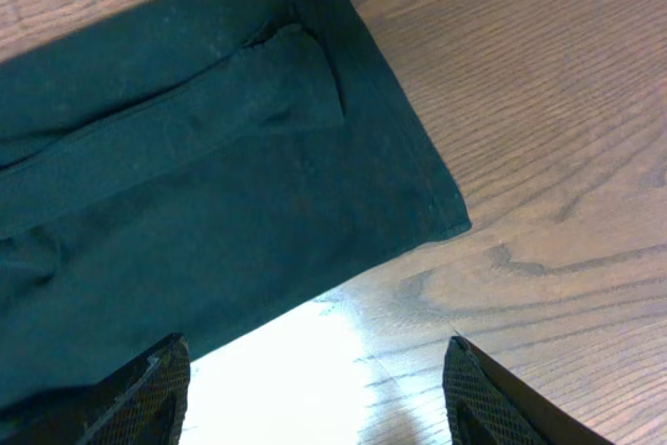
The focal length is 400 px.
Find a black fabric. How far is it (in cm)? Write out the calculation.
Position in the image: (185, 166)
Edges: (77, 33), (211, 350)
Size in the image = sqrt((211 - 77)^2 + (350 - 33)^2) = 344 px
Physical size: about 25.0 cm
Distance = focal length * physical size / size in the image = 400 * 25.0 / 344 = 29.1 cm
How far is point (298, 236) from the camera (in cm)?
29.5
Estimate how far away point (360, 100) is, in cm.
28.5
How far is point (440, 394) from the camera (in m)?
0.307
